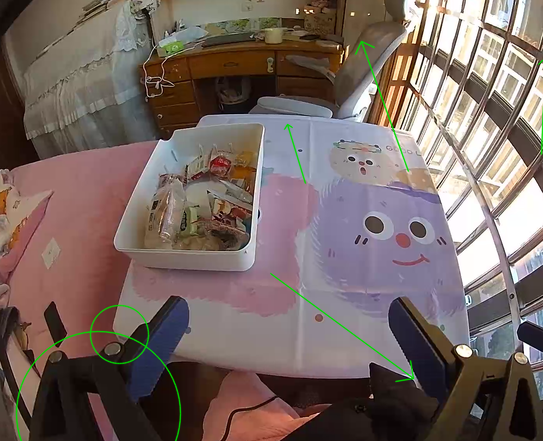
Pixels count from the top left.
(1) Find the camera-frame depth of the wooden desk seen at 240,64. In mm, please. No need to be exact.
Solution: 1086
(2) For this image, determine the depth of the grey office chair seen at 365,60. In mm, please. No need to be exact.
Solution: 640
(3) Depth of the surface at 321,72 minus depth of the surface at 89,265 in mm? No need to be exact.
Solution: 480
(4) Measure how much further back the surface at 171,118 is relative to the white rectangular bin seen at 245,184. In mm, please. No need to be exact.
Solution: 929
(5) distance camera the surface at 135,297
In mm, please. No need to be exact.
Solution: 376
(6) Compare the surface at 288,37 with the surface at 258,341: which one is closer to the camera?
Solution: surface at 258,341
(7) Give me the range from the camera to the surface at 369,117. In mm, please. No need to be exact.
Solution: 1062
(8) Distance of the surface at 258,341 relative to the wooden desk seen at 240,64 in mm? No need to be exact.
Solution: 1278
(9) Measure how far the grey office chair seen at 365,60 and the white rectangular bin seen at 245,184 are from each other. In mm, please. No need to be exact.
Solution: 624
